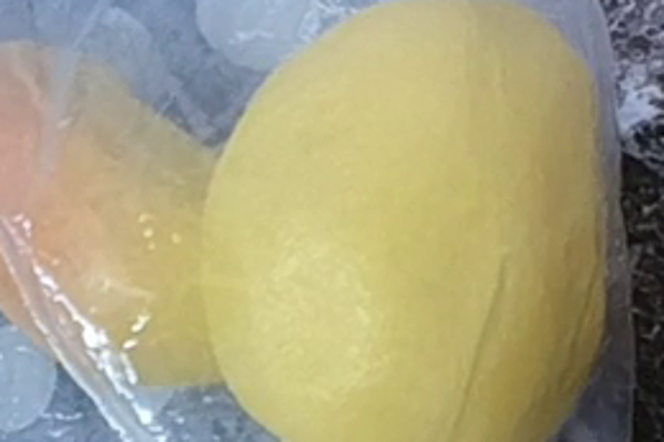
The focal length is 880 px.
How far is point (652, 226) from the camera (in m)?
0.15
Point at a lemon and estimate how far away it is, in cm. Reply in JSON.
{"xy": [407, 205], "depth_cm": 11.6}
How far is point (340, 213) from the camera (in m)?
0.12
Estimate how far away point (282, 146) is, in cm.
13.1
